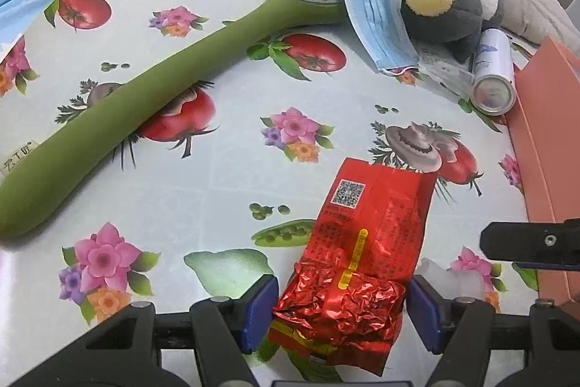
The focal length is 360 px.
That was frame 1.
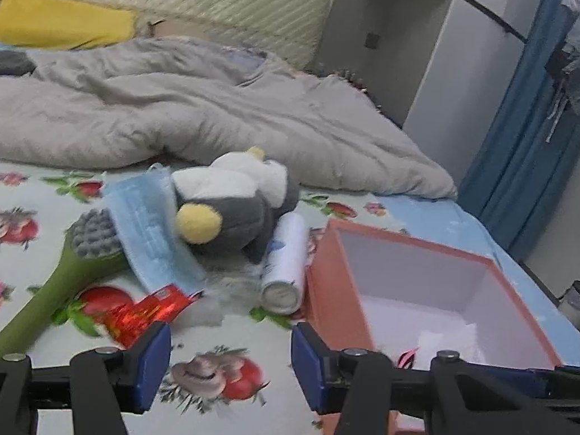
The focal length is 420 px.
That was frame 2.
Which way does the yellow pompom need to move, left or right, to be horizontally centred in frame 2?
right
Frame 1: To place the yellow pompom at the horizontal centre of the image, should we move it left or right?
left
